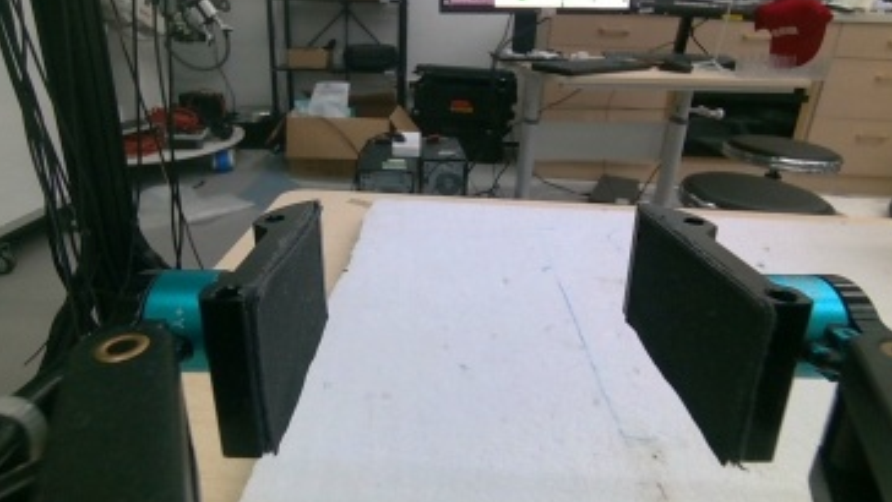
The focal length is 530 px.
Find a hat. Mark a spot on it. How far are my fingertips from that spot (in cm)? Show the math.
Where the fingertips would meet: at (472, 250), depth ~ 11.4 cm
Hat: at (795, 18), depth ~ 148.3 cm
Ahead = object depth - fingertip depth = 148.3 - 11.4 = 136.9 cm
Right of the fingertips ~ 102.6 cm
Down from the fingertips ~ -56.3 cm
Total distance = sqrt(ahead**2 + right**2 + down**2) = sqrt(136.9**2 + 102.6**2 + (-56.3)**2) = 180.1 cm
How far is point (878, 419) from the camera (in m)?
0.055
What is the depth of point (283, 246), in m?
0.085
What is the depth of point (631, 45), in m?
2.451
